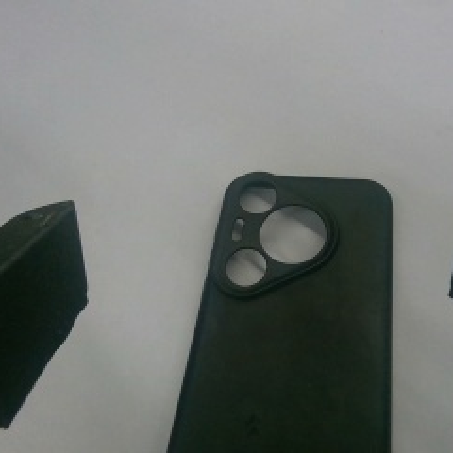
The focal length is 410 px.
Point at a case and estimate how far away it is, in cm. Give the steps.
Pixel: (293, 340)
Edges: (199, 312), (391, 315)
Apparent size = √((391 - 199)² + (315 - 312)²) = 192 px
Actual size ≈ 7.6 cm
Depth = focal length × actual size / apparent size = 410 × 7.6 / 192 = 16.2 cm
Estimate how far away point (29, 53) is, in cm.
30.3
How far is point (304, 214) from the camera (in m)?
0.190
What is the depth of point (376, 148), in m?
0.209
